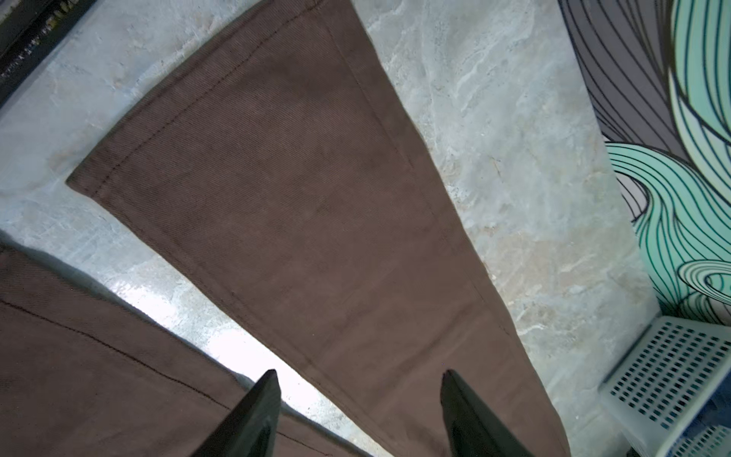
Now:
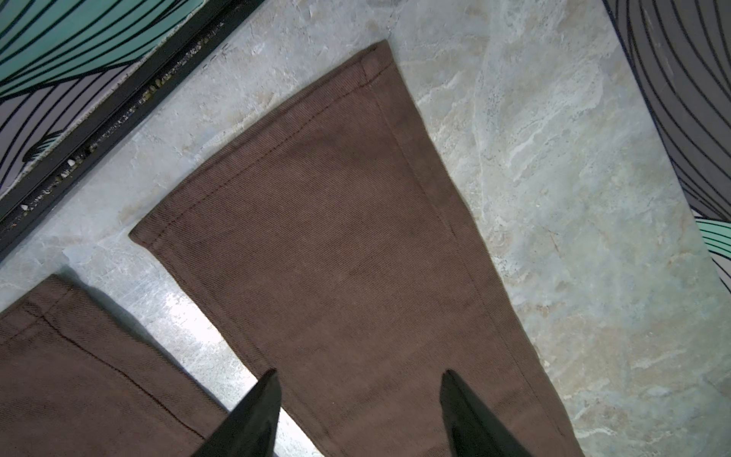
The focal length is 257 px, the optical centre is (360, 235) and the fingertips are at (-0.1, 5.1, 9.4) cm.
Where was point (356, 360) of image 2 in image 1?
[331, 292]
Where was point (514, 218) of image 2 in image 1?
[463, 147]
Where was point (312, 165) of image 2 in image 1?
[267, 96]
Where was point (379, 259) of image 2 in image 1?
[344, 194]
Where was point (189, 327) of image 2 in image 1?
[155, 278]
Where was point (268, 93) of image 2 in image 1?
[207, 15]
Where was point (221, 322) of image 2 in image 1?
[190, 270]
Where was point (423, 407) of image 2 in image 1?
[394, 327]
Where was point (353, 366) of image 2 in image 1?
[329, 298]
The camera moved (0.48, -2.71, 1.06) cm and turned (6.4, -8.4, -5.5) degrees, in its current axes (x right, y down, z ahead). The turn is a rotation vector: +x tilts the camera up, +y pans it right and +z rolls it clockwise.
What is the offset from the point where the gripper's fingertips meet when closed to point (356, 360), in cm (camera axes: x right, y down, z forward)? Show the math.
Same point in image 1: (331, 292)
Lens distortion: small, but non-square pixels can throw off triangulation
Depth ≈ 23.0 cm
Right of the camera ≈ -0.3 cm
Down from the camera ≈ 10.5 cm
Offset = (right, down, depth) - fingertips = (-0.3, 10.5, 23.0) - (-0.1, 5.1, 9.4) = (-0.2, 5.4, 13.6) cm
If I closed now, would that point be between the fingertips? no
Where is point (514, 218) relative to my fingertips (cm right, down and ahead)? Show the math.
Same point in image 1: (463, 147)
Lens distortion: small, but non-square pixels can throw off triangulation
Depth ≈ 23.3 cm
Right of the camera = (x - centre x) · depth / focal length = (514 - 360) · 23.3 / 257 = 14.0 cm
Down from the camera = (y - centre y) · depth / focal length = (218 - 235) · 23.3 / 257 = -1.5 cm
Offset = (right, down, depth) - fingertips = (14.0, -1.5, 23.3) - (-0.1, 5.1, 9.4) = (14.1, -6.6, 13.9) cm
If I closed now, would that point be between the fingertips? no
